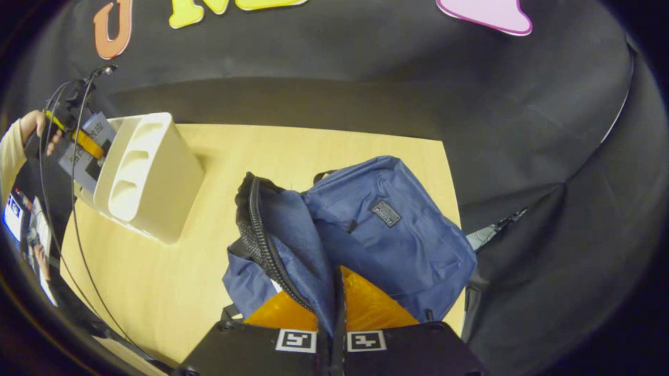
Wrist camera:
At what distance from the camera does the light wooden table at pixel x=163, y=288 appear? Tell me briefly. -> Close to 319 millimetres.
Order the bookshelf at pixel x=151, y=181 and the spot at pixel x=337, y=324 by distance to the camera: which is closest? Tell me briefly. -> Closer: the spot at pixel x=337, y=324
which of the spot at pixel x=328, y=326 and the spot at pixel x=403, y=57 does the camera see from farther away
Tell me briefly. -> The spot at pixel x=403, y=57.
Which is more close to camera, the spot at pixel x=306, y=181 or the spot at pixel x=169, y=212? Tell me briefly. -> Going with the spot at pixel x=169, y=212.
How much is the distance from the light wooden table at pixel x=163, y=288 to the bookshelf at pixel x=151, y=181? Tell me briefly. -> Close to 243 millimetres.
